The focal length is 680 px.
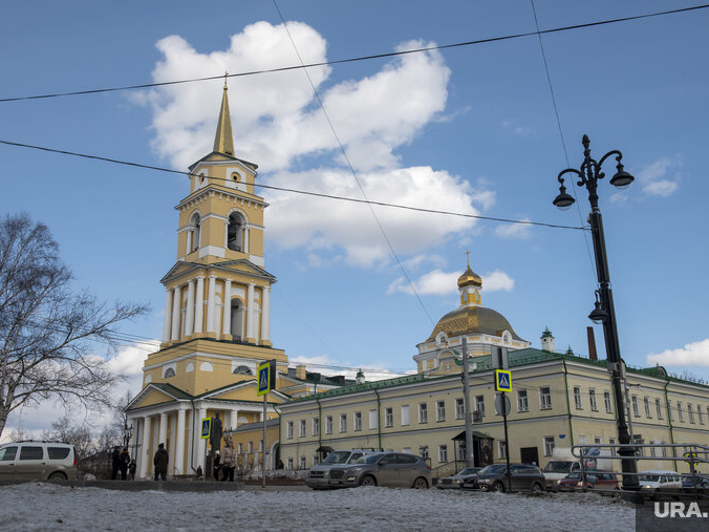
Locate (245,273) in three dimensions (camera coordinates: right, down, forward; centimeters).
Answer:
(-1079, 73, 6777)

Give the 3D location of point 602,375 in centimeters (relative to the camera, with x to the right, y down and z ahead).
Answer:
(1510, 664, 4135)

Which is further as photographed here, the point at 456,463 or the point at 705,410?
the point at 705,410

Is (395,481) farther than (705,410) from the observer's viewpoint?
No

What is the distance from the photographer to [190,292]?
218ft

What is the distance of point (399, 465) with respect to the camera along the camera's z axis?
22.8 meters

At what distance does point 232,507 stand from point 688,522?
7613 millimetres

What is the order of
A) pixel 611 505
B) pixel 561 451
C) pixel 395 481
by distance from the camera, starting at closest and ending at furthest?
pixel 611 505 < pixel 395 481 < pixel 561 451

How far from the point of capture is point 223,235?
6810 centimetres

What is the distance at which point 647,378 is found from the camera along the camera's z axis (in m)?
45.7

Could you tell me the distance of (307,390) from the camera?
70.8m

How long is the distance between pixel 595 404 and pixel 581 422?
243cm

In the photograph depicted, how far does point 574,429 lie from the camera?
123ft

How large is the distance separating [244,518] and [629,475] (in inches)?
358

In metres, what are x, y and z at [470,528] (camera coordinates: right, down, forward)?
(1.59, 3.60, 9.33)

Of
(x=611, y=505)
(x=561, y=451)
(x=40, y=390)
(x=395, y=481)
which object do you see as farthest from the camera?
(x=561, y=451)

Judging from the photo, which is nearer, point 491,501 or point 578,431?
point 491,501

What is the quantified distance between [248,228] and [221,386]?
16.8 m

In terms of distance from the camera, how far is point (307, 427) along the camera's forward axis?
53185mm

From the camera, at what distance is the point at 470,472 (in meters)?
25.4

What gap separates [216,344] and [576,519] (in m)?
55.5

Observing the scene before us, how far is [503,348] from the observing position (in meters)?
22.4

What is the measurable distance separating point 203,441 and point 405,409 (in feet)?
74.0
